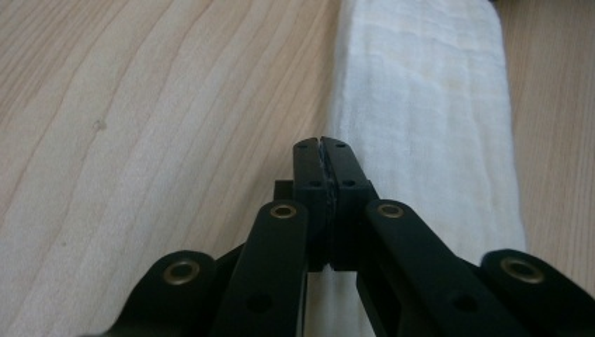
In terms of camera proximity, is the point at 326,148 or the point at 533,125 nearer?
the point at 326,148

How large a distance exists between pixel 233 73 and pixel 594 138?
16.7cm

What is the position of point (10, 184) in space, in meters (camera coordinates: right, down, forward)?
(-0.093, 0.005, 0.098)

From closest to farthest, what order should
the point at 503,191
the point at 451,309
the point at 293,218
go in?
the point at 451,309 < the point at 293,218 < the point at 503,191

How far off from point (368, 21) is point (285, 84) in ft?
0.144

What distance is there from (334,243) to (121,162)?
79 mm

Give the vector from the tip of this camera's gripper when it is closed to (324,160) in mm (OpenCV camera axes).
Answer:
(-1, -4, -13)

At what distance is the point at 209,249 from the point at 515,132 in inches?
5.43

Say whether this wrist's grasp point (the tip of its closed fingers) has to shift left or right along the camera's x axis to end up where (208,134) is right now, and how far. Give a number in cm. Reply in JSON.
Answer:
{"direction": "left", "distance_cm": 4.3}

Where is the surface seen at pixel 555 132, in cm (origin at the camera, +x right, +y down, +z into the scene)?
(11.8, -1.7, 13.9)

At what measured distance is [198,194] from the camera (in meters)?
0.106

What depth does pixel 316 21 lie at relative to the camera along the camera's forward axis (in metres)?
0.136

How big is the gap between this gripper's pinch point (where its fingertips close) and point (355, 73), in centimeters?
4.3

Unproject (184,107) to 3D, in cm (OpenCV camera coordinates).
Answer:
(-4.3, -2.3, 11.5)

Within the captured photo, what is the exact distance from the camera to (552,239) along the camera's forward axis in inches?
4.82

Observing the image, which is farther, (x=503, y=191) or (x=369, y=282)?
(x=503, y=191)

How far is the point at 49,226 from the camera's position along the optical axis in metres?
0.096

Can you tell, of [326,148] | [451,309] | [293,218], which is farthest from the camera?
[326,148]

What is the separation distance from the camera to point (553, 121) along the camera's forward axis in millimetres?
140

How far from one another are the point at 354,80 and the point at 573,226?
0.359 ft

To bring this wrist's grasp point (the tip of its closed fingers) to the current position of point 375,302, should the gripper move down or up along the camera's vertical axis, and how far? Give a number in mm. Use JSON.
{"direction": "down", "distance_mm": 29}

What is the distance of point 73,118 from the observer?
0.107 metres

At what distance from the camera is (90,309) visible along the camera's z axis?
92mm

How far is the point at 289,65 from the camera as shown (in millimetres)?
127

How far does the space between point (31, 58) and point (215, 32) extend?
2.65 inches

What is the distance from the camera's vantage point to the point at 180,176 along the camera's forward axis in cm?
10.7
